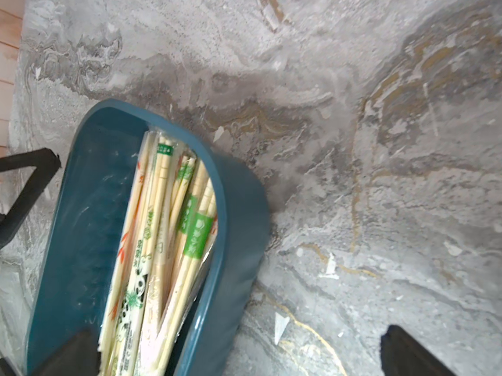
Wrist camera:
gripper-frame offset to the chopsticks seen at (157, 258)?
6.4cm to the left, 5.9cm down and 10.6cm forward.
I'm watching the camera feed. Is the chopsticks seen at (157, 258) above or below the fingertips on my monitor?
Above.
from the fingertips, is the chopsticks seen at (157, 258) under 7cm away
No.
